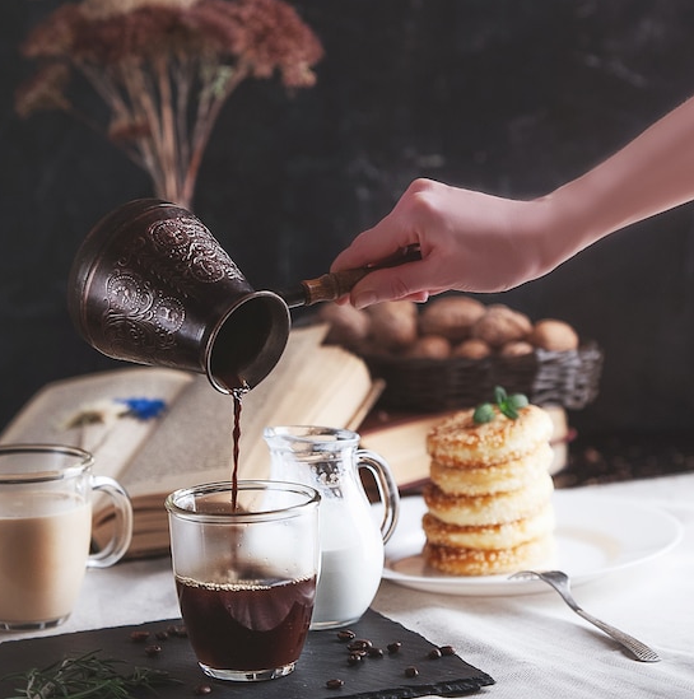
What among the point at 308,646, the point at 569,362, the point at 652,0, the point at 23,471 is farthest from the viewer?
the point at 652,0

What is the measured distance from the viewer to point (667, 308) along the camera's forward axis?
339 cm

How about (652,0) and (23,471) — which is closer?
(23,471)

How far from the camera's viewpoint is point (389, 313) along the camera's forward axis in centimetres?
270

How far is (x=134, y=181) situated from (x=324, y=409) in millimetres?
1394

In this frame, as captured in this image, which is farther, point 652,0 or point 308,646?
point 652,0

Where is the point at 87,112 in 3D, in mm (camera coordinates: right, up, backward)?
(-718, 655, -3262)

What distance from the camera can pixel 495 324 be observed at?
261 cm

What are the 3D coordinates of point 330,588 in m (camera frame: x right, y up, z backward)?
(-0.02, -0.31, -1.54)

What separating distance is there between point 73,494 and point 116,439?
770 millimetres

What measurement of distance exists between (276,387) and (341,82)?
52.1 inches

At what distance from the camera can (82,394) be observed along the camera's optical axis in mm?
2690

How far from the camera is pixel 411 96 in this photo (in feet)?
10.8

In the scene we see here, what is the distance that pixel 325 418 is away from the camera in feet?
7.05

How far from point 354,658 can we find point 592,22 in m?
2.37

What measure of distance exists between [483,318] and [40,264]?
1.35 meters

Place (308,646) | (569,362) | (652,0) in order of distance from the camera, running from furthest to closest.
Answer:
(652,0), (569,362), (308,646)

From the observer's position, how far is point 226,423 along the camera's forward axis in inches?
86.5

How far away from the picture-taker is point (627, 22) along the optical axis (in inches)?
129

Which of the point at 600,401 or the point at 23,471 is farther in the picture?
the point at 600,401

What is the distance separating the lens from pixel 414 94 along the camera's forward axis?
3.30 metres

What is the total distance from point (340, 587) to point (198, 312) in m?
0.46

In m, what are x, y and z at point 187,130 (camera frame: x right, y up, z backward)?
(-0.44, 0.61, -3.26)
